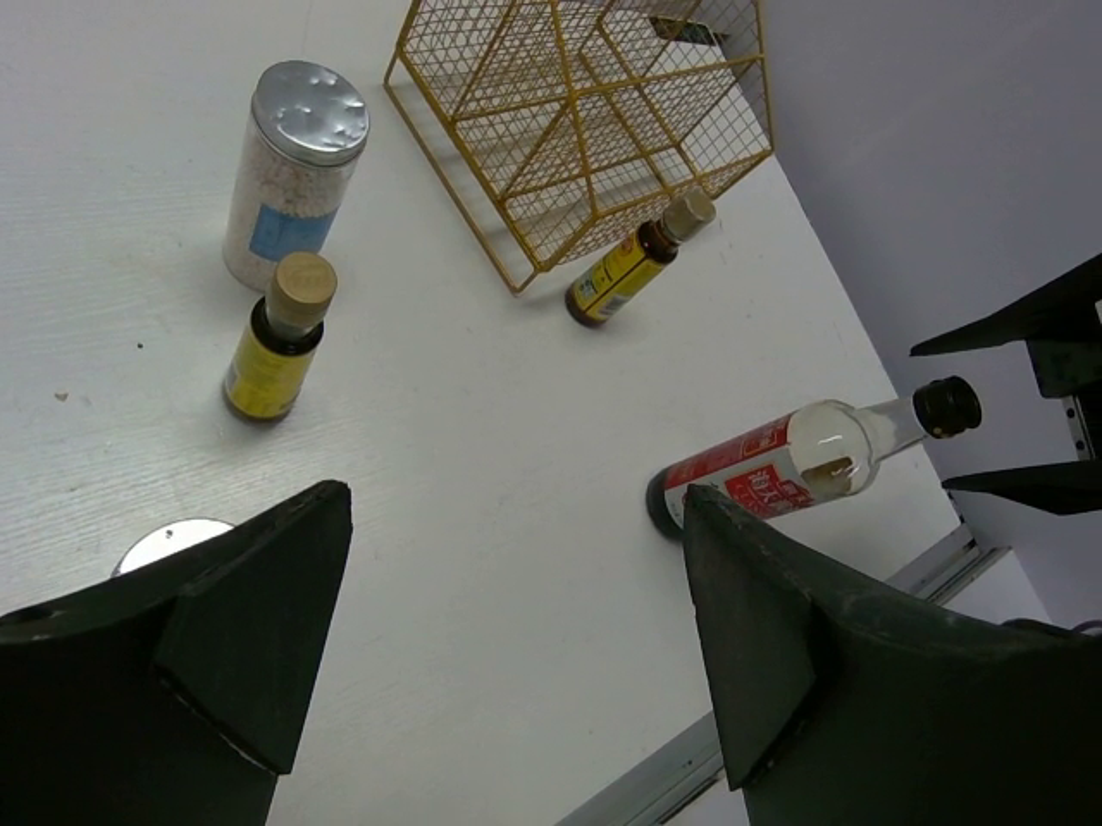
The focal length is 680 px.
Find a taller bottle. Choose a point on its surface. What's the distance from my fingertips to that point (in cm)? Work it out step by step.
Where the fingertips would meet: pixel (513, 495), depth ≈ 14.9 cm
Taller bottle: pixel (820, 455), depth ≈ 42.0 cm
Forward = object depth - fingertip depth = 42.0 - 14.9 = 27.1 cm
Right of the fingertips ≈ 18.1 cm
Down from the fingertips ≈ 0.5 cm
Total distance = sqrt(forward^2 + right^2 + down^2) = sqrt(27.1^2 + 18.1^2 + 0.5^2) = 32.6 cm
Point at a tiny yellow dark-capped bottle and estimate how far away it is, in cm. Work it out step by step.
Pixel: (284, 327)
Edges: (249, 323), (314, 349)
Size in the image = sqrt((314 - 249)^2 + (349 - 323)^2) = 70 px
Actual size ≈ 3.4 cm
Depth = focal length * actual size / size in the image = 680 * 3.4 / 70 = 33.0 cm
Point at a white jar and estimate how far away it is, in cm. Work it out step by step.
Pixel: (307, 121)
Edges: (240, 167), (344, 188)
Size in the image = sqrt((344 - 240)^2 + (188 - 167)^2) = 106 px
Actual size ≈ 5.6 cm
Depth = focal length * actual size / size in the image = 680 * 5.6 / 106 = 35.9 cm
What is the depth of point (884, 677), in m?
0.061
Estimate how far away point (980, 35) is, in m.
0.694
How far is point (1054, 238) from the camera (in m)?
0.686
